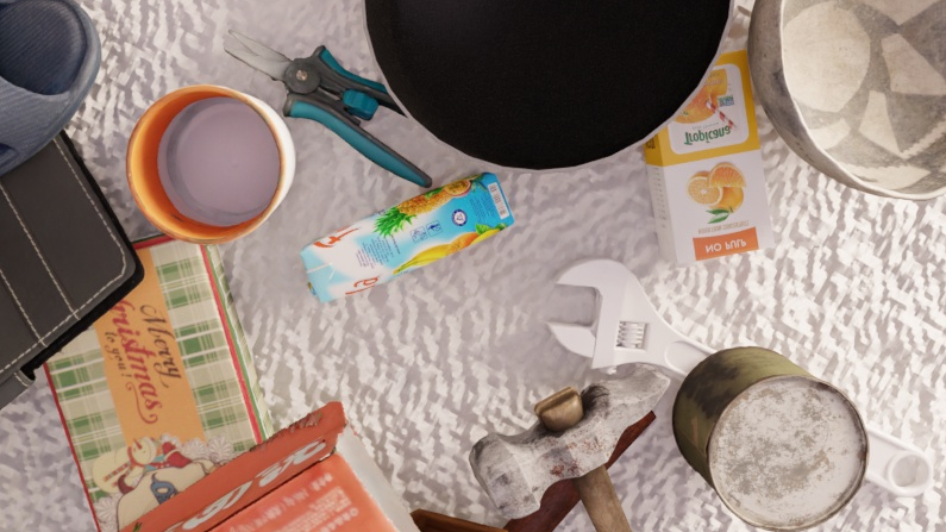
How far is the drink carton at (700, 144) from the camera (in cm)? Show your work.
Edge pixels: (722, 55), (752, 251)
Real span parallel to the image plane ≈ 11.8 cm
Apparent span = √((752 − 722)² + (251 − 55)²) = 198 px
Focal length ≈ 1090 px
Distance = focal length × real span ÷ apparent span = 1090 × 11.8 ÷ 198 = 65.0 cm
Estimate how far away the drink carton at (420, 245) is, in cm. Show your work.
Edge pixels: (307, 277), (505, 195)
Real span parallel to the image plane ≈ 12.7 cm
Apparent span = √((505 − 307)² + (277 − 195)²) = 214 px
Distance = focal length × real span ÷ apparent span = 1090 × 12.7 ÷ 214 = 64.7 cm
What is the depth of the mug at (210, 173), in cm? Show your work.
Edge pixels: (125, 164), (294, 164)
Real span parallel to the image plane ≈ 9.4 cm
Apparent span = 294 − 125 = 169 px
Distance = focal length × real span ÷ apparent span = 1090 × 9.4 ÷ 169 = 60.6 cm
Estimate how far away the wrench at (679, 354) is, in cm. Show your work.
Edge pixels: (559, 274), (915, 496)
Real span parallel to the image plane ≈ 26.0 cm
Apparent span = √((915 − 559)² + (496 − 274)²) = 420 px
Distance = focal length × real span ÷ apparent span = 1090 × 26.0 ÷ 420 = 67.5 cm
